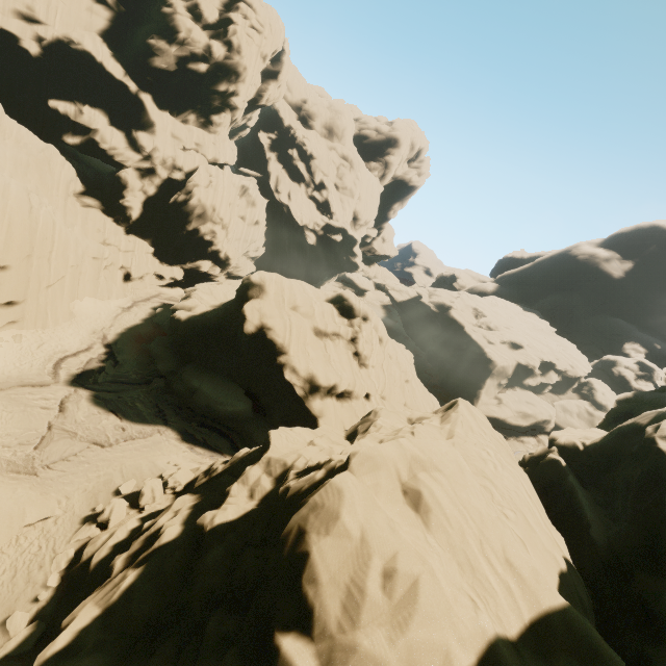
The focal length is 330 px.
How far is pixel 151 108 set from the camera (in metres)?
38.7

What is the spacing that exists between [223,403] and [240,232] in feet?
113

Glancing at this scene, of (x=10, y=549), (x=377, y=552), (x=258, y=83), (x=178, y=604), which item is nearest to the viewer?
(x=377, y=552)

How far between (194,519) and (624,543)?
55.3 ft

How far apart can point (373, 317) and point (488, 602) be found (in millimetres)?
22425

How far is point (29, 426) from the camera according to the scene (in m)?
18.9

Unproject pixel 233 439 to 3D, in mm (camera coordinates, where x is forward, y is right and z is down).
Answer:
(24172, -7214, 7743)

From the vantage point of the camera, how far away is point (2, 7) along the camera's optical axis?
32.1 m

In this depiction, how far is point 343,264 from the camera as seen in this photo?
209 ft

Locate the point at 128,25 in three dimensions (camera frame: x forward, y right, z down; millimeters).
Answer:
(39219, -24083, -36216)

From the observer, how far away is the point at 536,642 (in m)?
7.25

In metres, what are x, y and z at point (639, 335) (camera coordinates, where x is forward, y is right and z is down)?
(62.44, 57.46, 0.49)

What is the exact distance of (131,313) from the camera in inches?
1383

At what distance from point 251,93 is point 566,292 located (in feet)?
238

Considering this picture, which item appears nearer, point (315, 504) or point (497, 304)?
point (315, 504)

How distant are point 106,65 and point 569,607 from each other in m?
54.2

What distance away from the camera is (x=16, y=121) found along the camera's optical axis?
3247cm

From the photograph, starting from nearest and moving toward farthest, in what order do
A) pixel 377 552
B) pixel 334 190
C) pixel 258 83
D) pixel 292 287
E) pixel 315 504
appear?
pixel 377 552, pixel 315 504, pixel 292 287, pixel 258 83, pixel 334 190

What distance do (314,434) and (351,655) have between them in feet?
33.6

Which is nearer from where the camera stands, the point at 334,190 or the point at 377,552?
the point at 377,552

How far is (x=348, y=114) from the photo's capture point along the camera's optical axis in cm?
7238

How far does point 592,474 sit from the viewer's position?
19.0 m

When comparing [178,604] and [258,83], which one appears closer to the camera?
[178,604]
